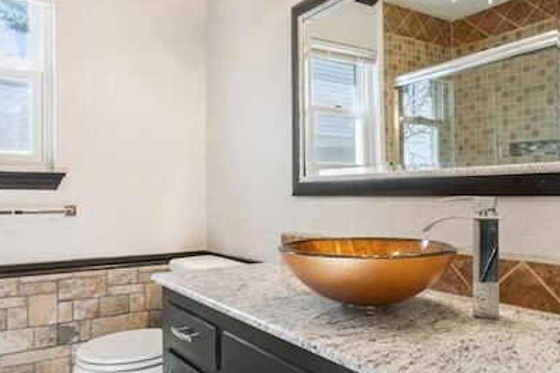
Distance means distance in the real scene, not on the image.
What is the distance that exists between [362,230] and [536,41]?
2.49ft

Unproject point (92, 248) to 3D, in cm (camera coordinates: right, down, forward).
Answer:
(-96, 31, 228)

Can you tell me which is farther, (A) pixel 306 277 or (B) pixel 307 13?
(B) pixel 307 13

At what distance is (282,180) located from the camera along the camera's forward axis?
2.03 m

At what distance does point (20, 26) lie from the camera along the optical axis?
2.19 meters

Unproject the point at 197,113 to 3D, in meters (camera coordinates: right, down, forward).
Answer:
(-0.48, -0.42, 2.64)

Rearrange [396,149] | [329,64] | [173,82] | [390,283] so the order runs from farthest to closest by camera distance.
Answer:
[173,82] → [329,64] → [396,149] → [390,283]

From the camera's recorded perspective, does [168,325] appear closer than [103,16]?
Yes

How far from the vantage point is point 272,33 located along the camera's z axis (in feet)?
6.88

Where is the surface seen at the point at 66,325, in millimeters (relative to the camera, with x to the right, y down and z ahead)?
(-1037, 676, 2159)

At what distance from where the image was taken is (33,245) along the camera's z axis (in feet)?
6.97

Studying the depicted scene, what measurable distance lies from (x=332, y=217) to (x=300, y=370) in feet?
2.80

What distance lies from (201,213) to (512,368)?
6.73ft

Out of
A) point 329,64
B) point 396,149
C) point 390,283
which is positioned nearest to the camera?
point 390,283

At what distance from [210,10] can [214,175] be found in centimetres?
95

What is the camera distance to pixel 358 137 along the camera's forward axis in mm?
1652

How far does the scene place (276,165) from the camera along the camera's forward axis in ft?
6.80

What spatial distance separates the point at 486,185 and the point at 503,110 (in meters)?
0.20

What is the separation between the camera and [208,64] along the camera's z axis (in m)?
2.64

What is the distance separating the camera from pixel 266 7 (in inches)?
84.2

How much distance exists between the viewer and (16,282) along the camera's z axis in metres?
2.04

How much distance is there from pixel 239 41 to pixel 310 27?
0.59 m
